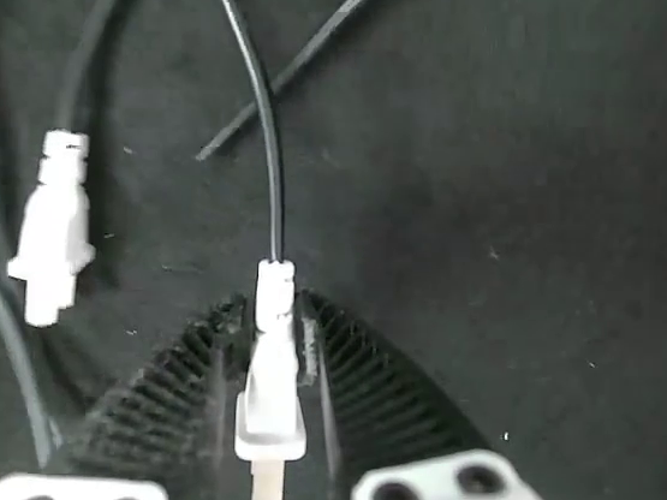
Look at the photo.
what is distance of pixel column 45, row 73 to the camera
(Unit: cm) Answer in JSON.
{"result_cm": 14.0}

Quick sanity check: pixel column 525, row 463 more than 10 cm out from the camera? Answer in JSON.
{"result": true}

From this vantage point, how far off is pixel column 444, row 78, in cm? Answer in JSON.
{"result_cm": 14.6}

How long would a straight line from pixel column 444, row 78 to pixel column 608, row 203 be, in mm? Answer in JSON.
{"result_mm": 61}

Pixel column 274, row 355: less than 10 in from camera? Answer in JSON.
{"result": true}

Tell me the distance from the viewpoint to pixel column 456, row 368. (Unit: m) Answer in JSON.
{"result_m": 0.177}

